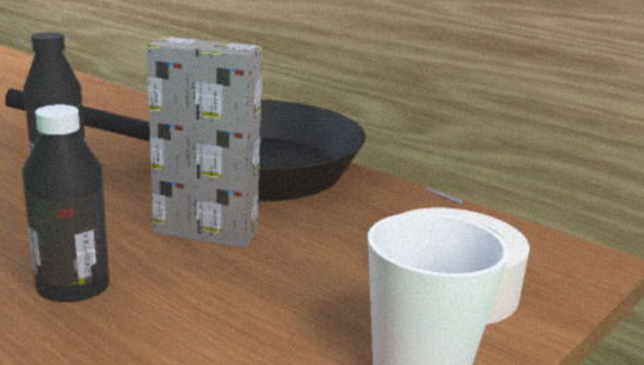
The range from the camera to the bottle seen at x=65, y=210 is 55cm.
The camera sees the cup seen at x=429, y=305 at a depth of 45cm.
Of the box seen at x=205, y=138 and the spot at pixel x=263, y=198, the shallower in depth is the box seen at x=205, y=138.
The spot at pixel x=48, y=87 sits 70cm from the camera.
